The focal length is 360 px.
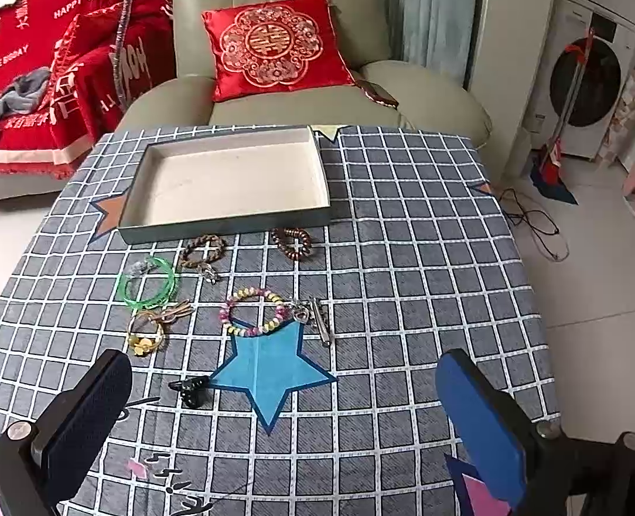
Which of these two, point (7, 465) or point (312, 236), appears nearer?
point (7, 465)

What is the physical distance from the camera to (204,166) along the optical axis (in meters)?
0.562

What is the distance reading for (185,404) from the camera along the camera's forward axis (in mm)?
323

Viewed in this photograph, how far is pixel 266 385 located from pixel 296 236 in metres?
0.200

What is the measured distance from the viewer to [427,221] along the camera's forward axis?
19.47 inches

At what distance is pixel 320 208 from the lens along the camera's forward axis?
458 millimetres

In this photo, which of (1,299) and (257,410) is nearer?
(257,410)

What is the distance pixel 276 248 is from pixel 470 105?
688mm

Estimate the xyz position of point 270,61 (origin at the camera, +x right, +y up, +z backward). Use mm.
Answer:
(-126, 566, -926)

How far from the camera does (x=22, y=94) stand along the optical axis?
95.0 centimetres

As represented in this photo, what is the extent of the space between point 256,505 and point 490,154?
1.375 metres

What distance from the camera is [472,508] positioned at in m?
0.261

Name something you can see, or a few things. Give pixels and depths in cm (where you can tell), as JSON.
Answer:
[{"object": "brown bead bracelet", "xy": [202, 250]}, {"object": "gold bracelet", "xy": [147, 333]}, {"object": "green bangle", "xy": [149, 284]}, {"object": "pastel bead bracelet", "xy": [253, 313]}, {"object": "dark red-brown bead bracelet", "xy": [292, 241]}, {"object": "shallow grey tray", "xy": [228, 225], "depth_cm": 45.6}]

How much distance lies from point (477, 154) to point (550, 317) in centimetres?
76.2

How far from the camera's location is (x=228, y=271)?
1.426 ft

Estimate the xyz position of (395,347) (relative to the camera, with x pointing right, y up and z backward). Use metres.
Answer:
(0.085, -0.096, -0.375)

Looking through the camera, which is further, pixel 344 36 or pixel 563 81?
pixel 563 81

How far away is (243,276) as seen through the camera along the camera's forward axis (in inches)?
16.96
